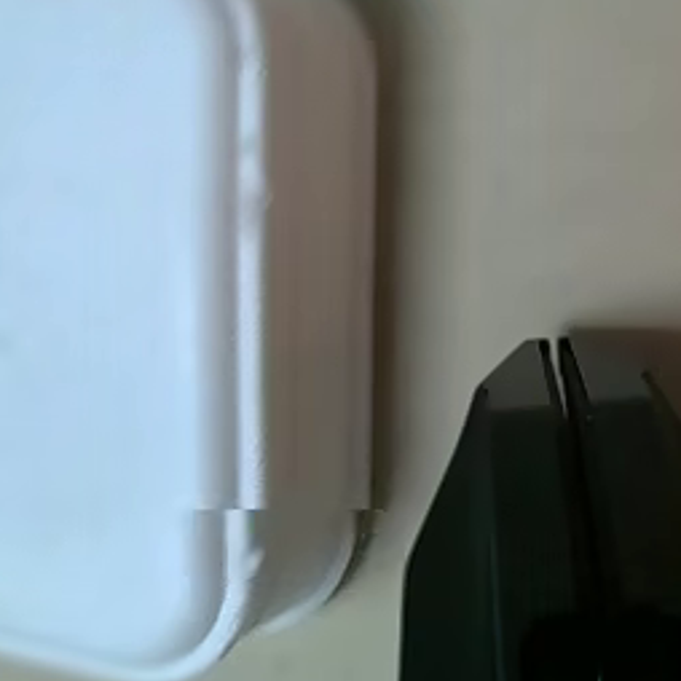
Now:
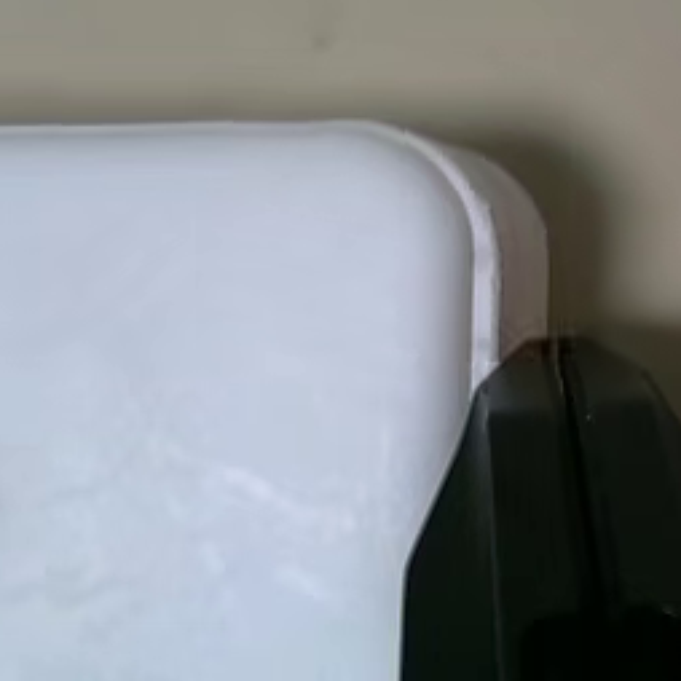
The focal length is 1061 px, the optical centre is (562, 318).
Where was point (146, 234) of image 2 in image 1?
out of view
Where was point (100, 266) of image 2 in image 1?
out of view
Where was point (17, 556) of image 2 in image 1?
out of view
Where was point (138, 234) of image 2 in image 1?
out of view
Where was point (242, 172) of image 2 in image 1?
out of view
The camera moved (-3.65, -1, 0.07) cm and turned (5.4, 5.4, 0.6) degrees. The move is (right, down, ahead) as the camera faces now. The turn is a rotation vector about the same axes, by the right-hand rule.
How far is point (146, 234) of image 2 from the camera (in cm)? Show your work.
Match in image 1: out of view, so can't triangulate
Depth ≈ 13.3 cm
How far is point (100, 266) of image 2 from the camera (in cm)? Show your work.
Match in image 1: out of view, so can't triangulate
Depth ≈ 13.5 cm
